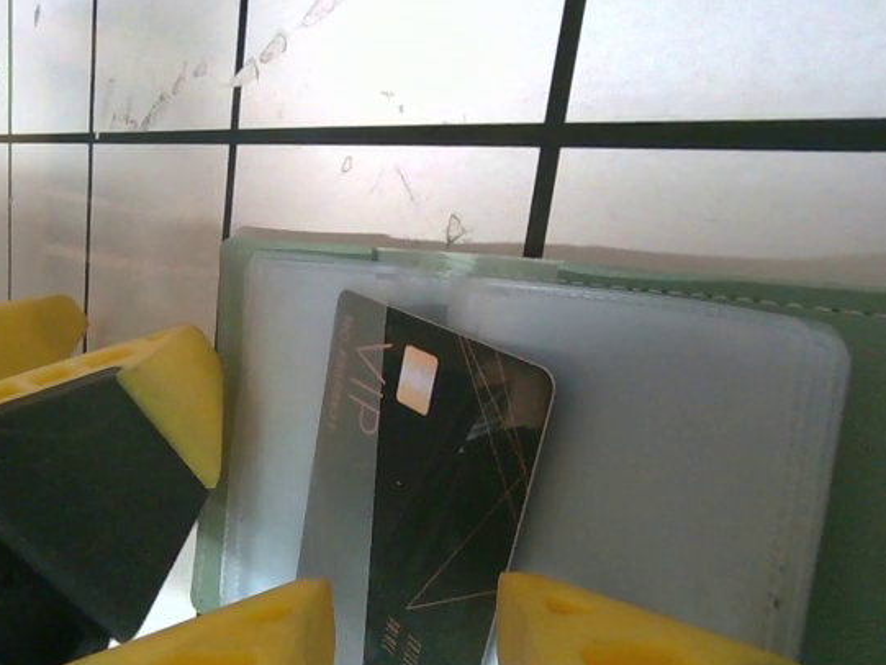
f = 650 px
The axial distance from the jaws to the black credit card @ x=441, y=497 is 3 centimeters.
